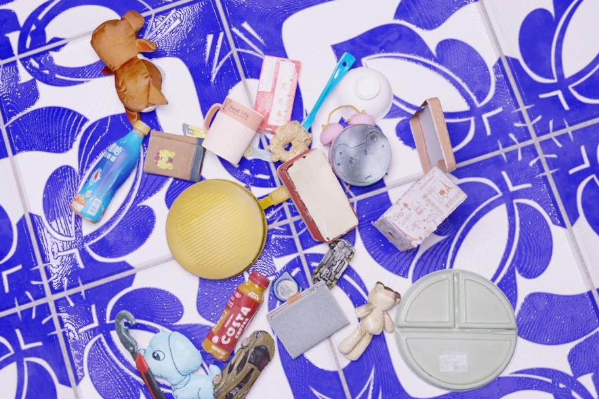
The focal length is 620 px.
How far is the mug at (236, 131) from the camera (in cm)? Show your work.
Edges: (243, 104), (215, 154)
Real span ≈ 11.0 cm
Span in pixels = sqrt((243 - 215)^2 + (154 - 104)^2) = 57 px
Distance from the camera = focal length * real span / span in pixels = 620 * 11.0 / 57 = 119.6 cm
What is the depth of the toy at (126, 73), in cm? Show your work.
Edges: (109, 20), (151, 107)
Real span ≈ 19.1 cm
Span in pixels = sqrt((151 - 109)^2 + (107 - 20)^2) = 97 px
Distance from the camera = focal length * real span / span in pixels = 620 * 19.1 / 97 = 122.1 cm
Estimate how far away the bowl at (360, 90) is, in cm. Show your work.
Edges: (342, 78), (392, 103)
Real span ≈ 10.9 cm
Span in pixels = sqrt((392 - 342)^2 + (103 - 78)^2) = 56 px
Distance from the camera = focal length * real span / span in pixels = 620 * 10.9 / 56 = 120.7 cm
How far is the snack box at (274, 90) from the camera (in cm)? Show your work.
Edges: (283, 58), (268, 133)
Real span ≈ 15.2 cm
Span in pixels = sqrt((283 - 268)^2 + (133 - 58)^2) = 76 px
Distance from the camera = focal length * real span / span in pixels = 620 * 15.2 / 76 = 124.0 cm
